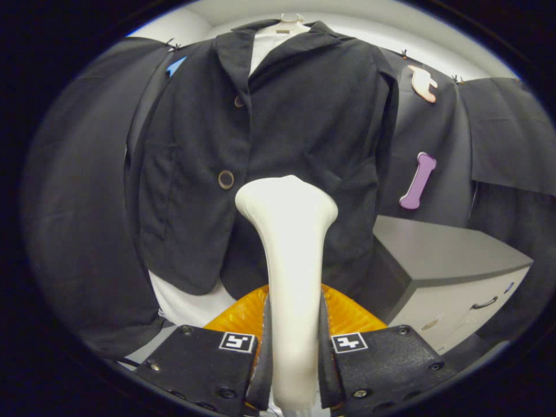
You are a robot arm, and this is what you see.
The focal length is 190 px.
Which sits further from the lens, the garment steamer @ x=290, y=254 or the jacket @ x=271, y=145?
the jacket
Depth order question: does the point at x=172, y=123 come after the point at x=296, y=273 going away from the camera? Write 1 for yes and 0 for no.
1
How far off is the garment steamer @ x=290, y=254 from the jacket @ x=271, y=145, in metres?
0.151 meters
How far is the point at x=214, y=147 located from the point at x=304, y=141, in metres?
0.110 meters
Kindly provide the distance between the point at x=347, y=143 and the point at x=172, y=123. In metres, please.
0.247 meters
